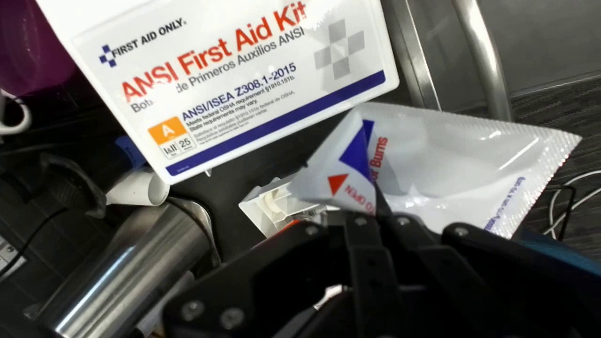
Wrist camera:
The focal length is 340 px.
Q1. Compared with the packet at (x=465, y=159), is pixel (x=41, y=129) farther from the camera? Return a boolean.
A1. True

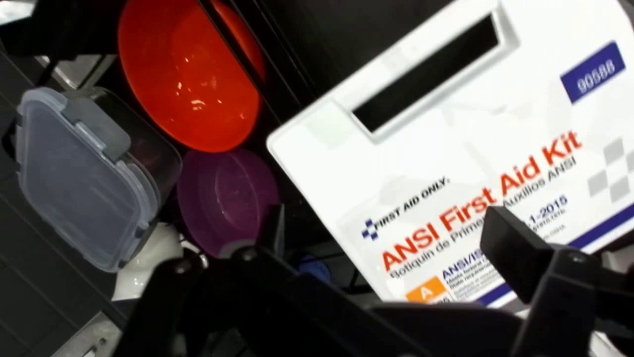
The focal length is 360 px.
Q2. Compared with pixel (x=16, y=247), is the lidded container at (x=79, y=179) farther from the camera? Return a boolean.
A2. False

